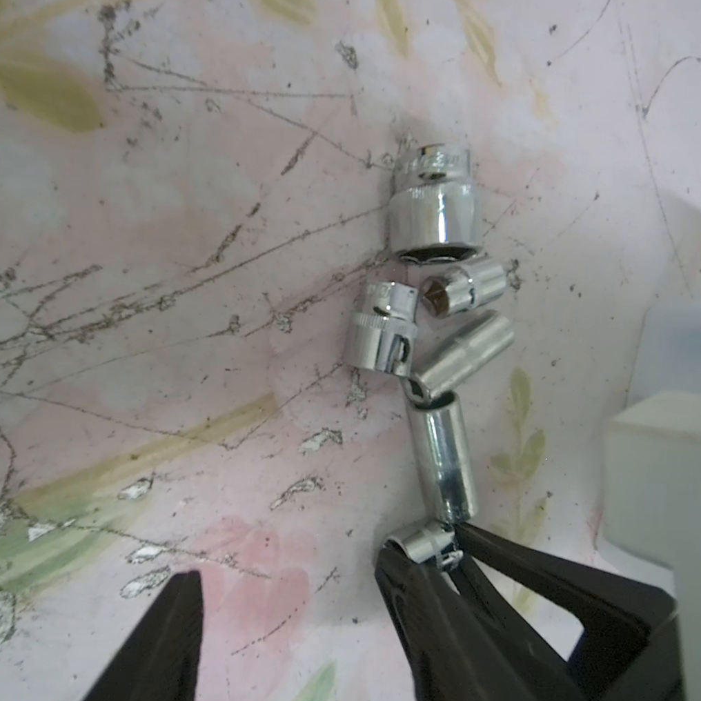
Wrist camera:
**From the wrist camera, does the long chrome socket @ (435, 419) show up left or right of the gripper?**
right

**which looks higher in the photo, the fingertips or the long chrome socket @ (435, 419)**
the long chrome socket @ (435, 419)

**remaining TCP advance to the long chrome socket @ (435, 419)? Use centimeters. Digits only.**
8.0

